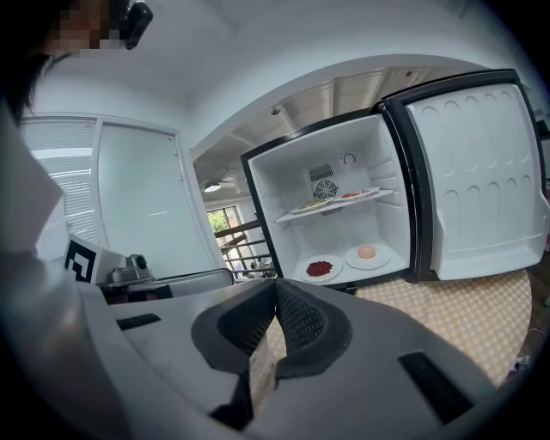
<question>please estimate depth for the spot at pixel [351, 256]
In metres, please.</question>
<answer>Around 0.406 m.</answer>
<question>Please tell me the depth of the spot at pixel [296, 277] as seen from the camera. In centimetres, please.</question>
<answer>41.2 cm from the camera.</answer>
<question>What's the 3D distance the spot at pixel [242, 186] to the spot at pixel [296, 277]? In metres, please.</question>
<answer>4.578 m or so.</answer>
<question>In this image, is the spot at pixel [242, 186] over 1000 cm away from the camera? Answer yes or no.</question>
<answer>No.</answer>
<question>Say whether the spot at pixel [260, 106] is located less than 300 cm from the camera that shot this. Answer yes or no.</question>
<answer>Yes.</answer>
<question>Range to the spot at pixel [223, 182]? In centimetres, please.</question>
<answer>417.1 cm or so.</answer>
